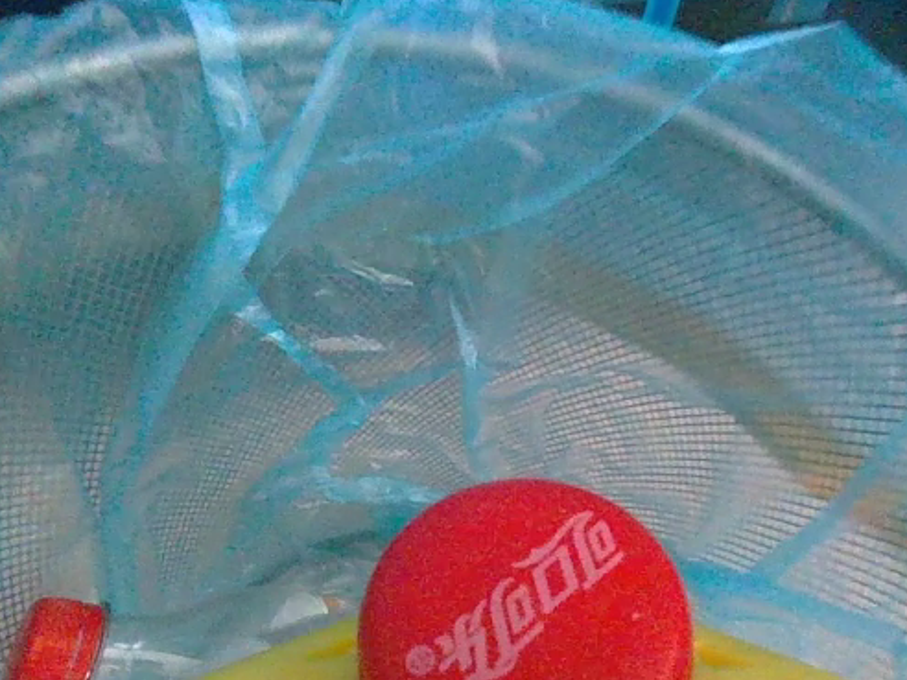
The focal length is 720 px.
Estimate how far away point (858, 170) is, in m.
0.147
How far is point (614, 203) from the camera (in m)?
0.185
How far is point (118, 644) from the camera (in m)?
0.211
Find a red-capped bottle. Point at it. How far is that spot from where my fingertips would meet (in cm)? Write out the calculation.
Where the fingertips would meet: at (523, 662), depth ≈ 9.3 cm
Red-capped bottle: at (524, 621), depth ≈ 6.1 cm
Forward = object depth - fingertip depth = 6.1 - 9.3 = -3.2 cm
Right of the fingertips ≈ 0.0 cm
Down from the fingertips ≈ -1.5 cm
Total distance = √(forward² + right² + down²) = √((-3.2)² + 0.0² + (-1.5)²) = 3.5 cm
